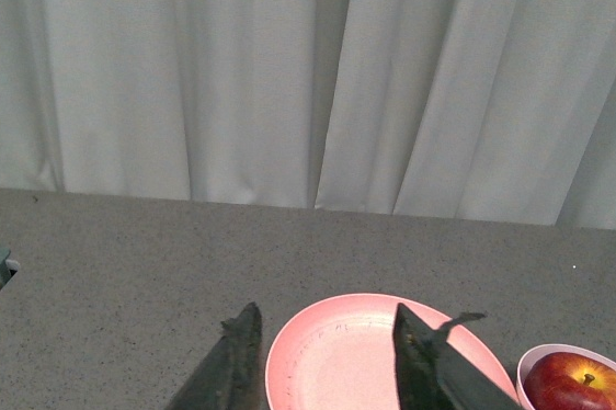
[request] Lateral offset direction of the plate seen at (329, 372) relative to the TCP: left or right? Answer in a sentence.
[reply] The side of the gripper that the plate seen at (329, 372) is on is the right.
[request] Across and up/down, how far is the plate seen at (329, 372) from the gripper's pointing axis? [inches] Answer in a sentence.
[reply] It's 1.5 in right and 10.2 in down in the gripper's frame.
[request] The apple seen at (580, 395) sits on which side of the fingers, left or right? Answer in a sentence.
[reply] Compared with the jaws, the apple seen at (580, 395) is off to the right.
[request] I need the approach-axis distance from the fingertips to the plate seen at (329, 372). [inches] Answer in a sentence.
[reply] Along the tool axis, the plate seen at (329, 372) sits beyond the tool tip by 8.8 in.
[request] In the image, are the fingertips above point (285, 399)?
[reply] Yes.
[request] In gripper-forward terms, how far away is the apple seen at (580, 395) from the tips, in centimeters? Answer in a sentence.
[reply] For the fingertips to be even with the apple seen at (580, 395), the arm must advance 15.9 cm.
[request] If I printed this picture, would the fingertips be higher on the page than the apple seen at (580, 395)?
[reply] Yes.
